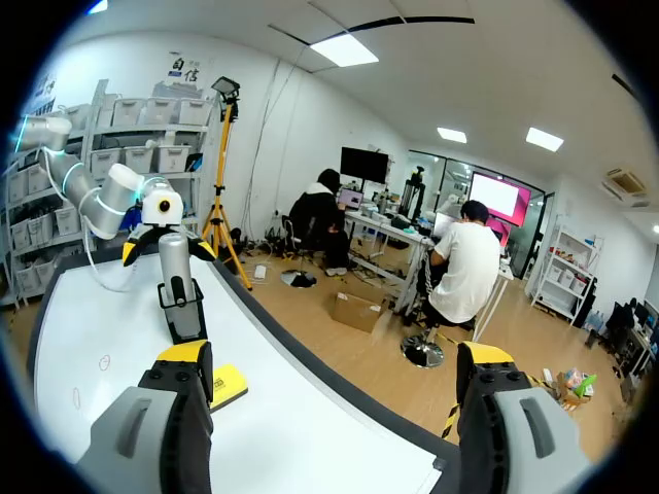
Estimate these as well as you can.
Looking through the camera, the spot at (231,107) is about one hundred thirty-nine centimetres away.
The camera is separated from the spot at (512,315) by two hundred twenty-four centimetres.
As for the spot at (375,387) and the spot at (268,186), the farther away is the spot at (268,186).
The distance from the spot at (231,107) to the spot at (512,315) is four hundred thirteen centimetres.
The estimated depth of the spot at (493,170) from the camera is four hundred six centimetres.
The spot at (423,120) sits three hundred fifty-five centimetres from the camera.
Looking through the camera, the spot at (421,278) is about one hundred forty-eight centimetres away.
